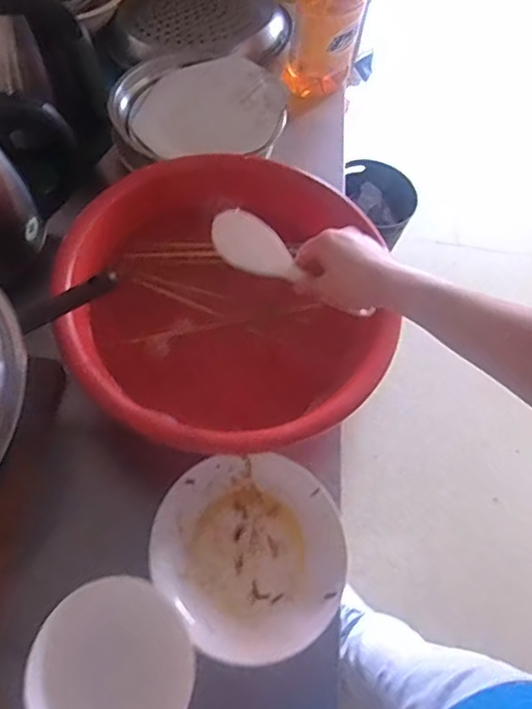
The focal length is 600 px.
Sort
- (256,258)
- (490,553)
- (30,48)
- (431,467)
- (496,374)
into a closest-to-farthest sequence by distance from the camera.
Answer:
(496,374), (256,258), (30,48), (490,553), (431,467)

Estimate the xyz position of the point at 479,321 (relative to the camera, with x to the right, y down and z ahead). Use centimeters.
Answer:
(15.4, -2.5, 44.4)

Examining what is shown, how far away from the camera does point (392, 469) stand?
144.1cm

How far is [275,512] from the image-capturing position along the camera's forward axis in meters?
0.607

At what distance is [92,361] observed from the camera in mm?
569

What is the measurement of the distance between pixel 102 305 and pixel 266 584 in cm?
32.0

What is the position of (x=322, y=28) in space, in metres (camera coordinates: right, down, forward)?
(0.081, -0.464, 0.811)

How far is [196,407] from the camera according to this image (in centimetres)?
76.5

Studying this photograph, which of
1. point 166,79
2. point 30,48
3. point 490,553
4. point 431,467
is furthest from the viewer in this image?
point 431,467

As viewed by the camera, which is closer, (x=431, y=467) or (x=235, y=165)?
(x=235, y=165)

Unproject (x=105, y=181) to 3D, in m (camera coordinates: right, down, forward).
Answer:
(-0.226, -0.244, 0.809)

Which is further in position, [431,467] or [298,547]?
[431,467]

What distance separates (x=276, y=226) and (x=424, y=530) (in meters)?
0.926

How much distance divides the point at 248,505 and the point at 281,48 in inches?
27.23

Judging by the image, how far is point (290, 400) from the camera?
745 mm

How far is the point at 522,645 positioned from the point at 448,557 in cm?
19.5

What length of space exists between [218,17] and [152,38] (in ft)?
0.357

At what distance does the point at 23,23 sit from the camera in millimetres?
641

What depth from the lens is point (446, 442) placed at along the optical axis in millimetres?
1511

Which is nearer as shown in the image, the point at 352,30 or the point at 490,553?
the point at 352,30

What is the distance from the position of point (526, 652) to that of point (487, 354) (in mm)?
1062

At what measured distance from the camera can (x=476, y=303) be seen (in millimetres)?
439

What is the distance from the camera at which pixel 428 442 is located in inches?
59.84
